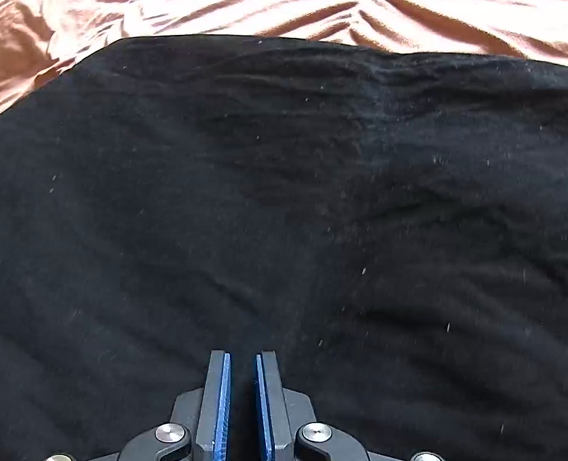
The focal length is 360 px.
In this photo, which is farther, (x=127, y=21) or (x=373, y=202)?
(x=127, y=21)

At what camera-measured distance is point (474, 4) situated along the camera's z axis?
0.28m

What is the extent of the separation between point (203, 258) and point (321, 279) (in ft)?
0.15

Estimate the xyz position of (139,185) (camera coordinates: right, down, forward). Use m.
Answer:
(-0.067, -0.023, 0.168)

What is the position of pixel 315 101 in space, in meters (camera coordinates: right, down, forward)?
(0.017, -0.064, 0.180)

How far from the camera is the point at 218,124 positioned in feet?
0.60

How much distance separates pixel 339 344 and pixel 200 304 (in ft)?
0.18

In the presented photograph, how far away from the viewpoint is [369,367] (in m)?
0.12

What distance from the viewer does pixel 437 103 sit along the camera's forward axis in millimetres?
171

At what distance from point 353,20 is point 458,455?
34.6 cm

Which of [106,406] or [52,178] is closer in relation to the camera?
[106,406]

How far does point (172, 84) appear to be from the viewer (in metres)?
0.20

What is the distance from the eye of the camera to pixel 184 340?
129 mm

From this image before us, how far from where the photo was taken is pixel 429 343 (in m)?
0.11

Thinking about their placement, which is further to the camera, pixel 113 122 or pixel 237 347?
pixel 113 122

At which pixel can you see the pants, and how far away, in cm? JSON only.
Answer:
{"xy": [302, 226], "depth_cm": 15.3}

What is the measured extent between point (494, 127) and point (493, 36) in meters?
0.17

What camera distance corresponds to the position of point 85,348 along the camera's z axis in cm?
12.3
